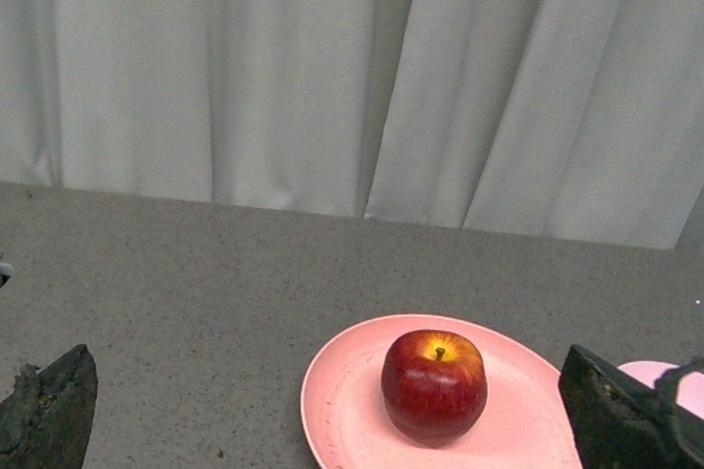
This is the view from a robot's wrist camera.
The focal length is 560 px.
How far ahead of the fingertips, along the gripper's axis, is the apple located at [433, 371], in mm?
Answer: 224 mm.
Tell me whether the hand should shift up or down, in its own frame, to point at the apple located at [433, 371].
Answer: You'd move down.
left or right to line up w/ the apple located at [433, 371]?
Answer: It's right for the apple located at [433, 371].
